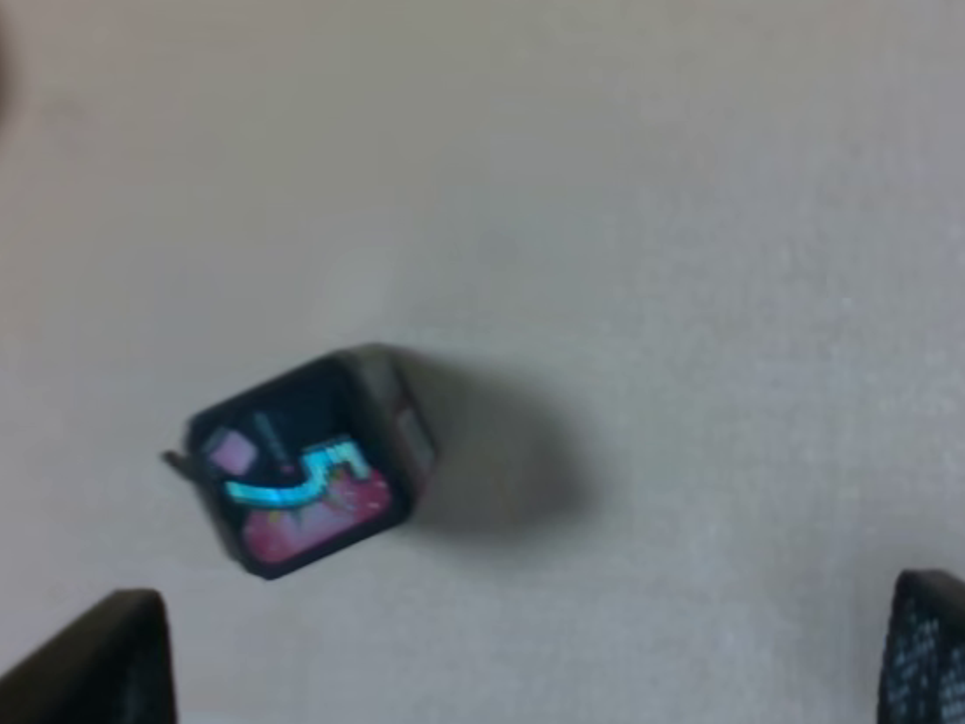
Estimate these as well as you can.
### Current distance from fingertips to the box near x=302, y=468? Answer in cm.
11.9 centimeters

